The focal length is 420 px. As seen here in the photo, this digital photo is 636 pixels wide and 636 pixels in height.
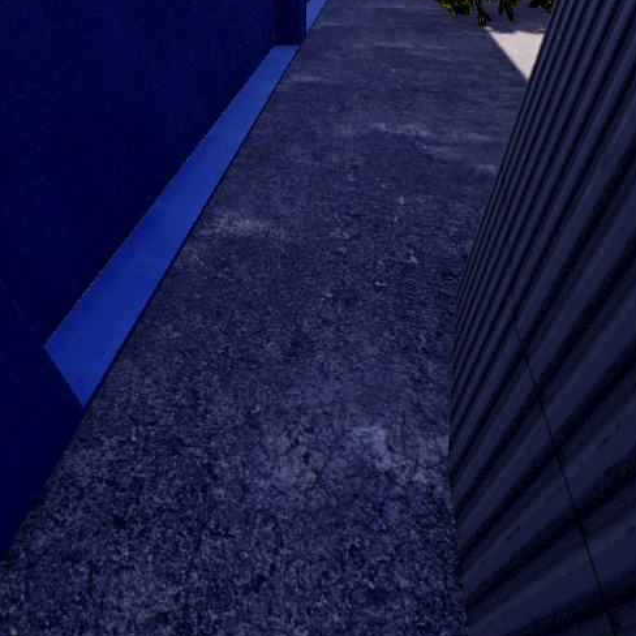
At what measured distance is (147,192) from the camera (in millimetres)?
3890

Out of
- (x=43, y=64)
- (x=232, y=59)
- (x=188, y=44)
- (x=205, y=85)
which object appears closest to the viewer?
(x=43, y=64)

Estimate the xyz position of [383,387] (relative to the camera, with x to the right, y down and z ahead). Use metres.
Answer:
(0.39, 0.43, 2.53)

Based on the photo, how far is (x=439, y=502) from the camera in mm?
2021

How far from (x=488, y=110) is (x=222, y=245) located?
4660mm

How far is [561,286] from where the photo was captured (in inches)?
49.1

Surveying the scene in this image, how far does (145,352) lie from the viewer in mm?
2676

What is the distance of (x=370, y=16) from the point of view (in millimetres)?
11466

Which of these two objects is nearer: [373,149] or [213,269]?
[213,269]

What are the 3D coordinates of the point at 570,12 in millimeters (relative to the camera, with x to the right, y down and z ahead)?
(970, -1179, 1765)

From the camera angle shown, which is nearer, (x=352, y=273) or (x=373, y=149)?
(x=352, y=273)

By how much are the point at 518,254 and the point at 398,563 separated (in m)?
1.40

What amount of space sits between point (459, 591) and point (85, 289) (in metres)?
2.99

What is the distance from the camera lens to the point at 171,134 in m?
4.31

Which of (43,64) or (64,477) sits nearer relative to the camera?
(64,477)

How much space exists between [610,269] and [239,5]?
706 cm

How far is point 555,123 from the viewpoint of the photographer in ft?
5.29

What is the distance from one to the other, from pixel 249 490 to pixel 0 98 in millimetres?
2459

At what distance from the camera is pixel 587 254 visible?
113 cm

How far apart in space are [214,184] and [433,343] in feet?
9.36

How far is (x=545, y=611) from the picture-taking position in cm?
112

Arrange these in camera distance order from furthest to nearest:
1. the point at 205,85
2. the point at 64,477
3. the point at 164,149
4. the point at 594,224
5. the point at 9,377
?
the point at 205,85 > the point at 164,149 > the point at 64,477 > the point at 9,377 > the point at 594,224

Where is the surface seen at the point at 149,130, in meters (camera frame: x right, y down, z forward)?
(-1.56, -1.71, 3.84)
